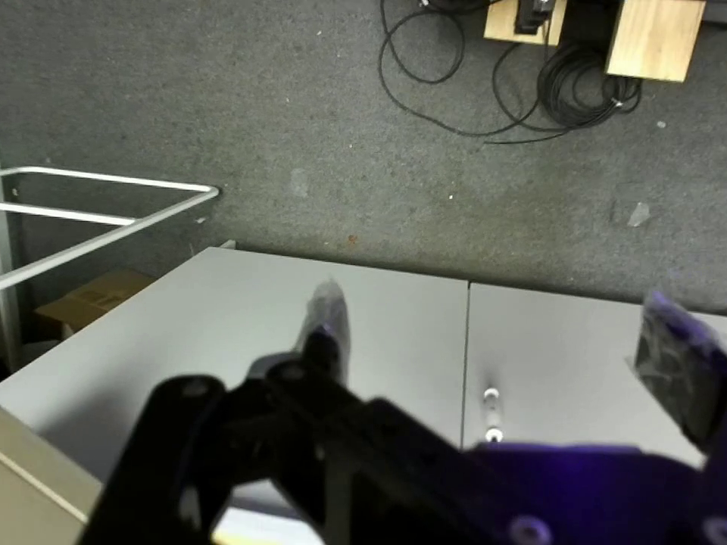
Q: Which one is more distant from the lens: the surface at (x=298, y=80) or the surface at (x=21, y=462)?
(A) the surface at (x=298, y=80)
(B) the surface at (x=21, y=462)
A: A
Q: Which one is more distant from the lens: the surface at (x=12, y=232) or the surface at (x=561, y=50)?
(A) the surface at (x=12, y=232)
(B) the surface at (x=561, y=50)
A: A
Q: Which one is more distant from the lens: the surface at (x=344, y=446) or the surface at (x=688, y=95)?
(A) the surface at (x=688, y=95)
(B) the surface at (x=344, y=446)
A: A
Q: Tell me the distance from the viewpoint to the surface at (x=338, y=219).
(A) 132.4 cm
(B) 93.6 cm
A: A
